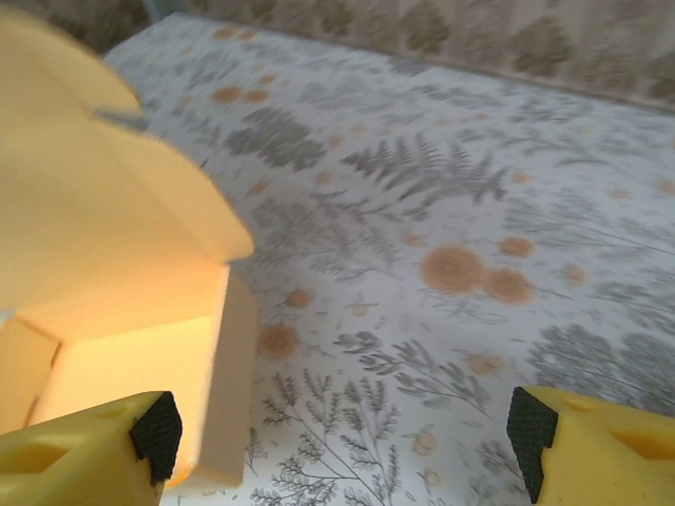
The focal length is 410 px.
### How far ahead of the fingertips, in the direction they point, is the paper box seen at (x=120, y=239)? [inches]
4.4 inches

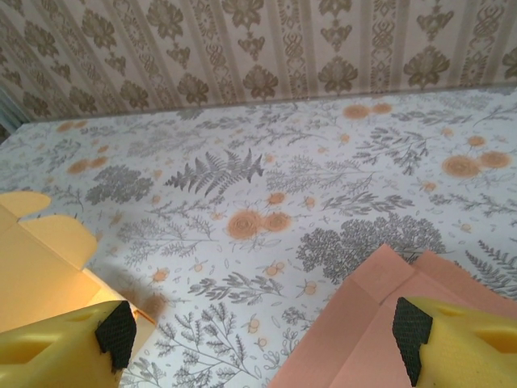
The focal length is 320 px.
### How far ahead of the fingertips, in the direction they point, is the paper box seen at (x=45, y=250)? [inches]
6.9 inches

